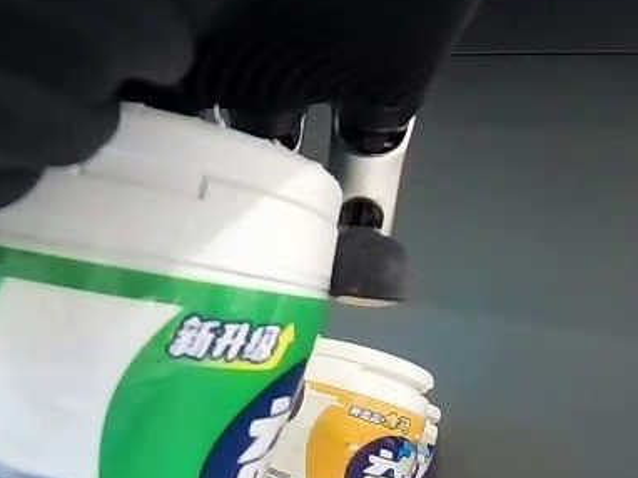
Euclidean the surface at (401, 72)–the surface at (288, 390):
5.1 centimetres
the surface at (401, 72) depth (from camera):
8.5 centimetres
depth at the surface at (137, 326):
6.2 centimetres
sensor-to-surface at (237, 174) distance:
7.1 centimetres
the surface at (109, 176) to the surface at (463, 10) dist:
5.1 centimetres
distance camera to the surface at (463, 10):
7.6 centimetres
